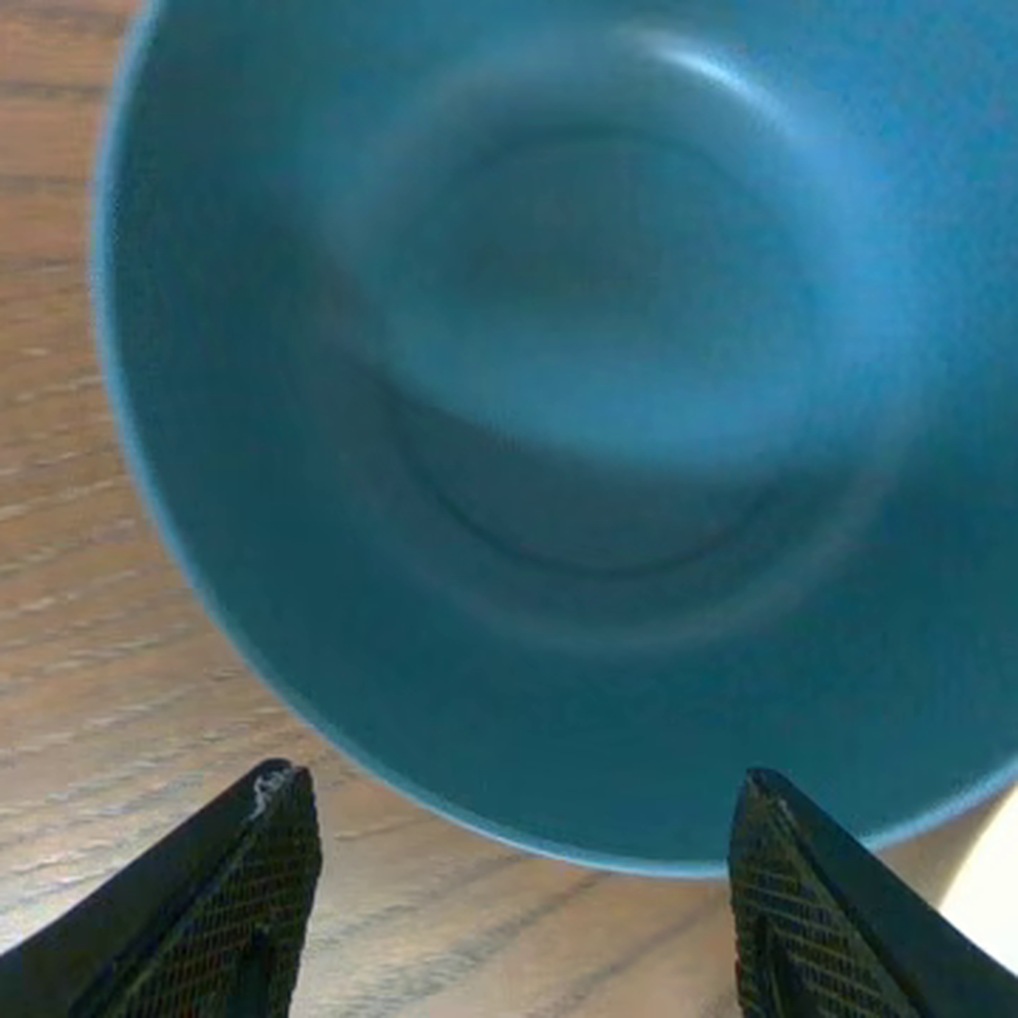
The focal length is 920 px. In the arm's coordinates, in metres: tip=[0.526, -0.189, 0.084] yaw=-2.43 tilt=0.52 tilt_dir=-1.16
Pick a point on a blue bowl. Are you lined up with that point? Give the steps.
Blue bowl: pixel (674, 320)
Going straight down, the gripper lands at: (475, 779)
Gap right in the image ≈ 0.049 m
Gap up in the image ≈ 0.080 m
Image right, in the arm's axes = (cos(yaw), sin(yaw)) = (cos(-2.43), sin(-2.43)) = (-0.757, -0.653)
Image up, in the arm's axes = (-sin(yaw), cos(yaw)) = (0.653, -0.757)
Move = gap right · image right + gap up · image up = 0.049 · (-0.757, -0.653) + 0.080 · (0.653, -0.757) = (0.015, -0.093) m
Goal = tip + move = (0.526, -0.189) + (0.015, -0.093) = (0.541, -0.282) m
Length of the move = √(0.015² + (-0.093)²) = 0.094 m
Lined up (within 0.02 m)? 0.094 ≥ 0.02, so no
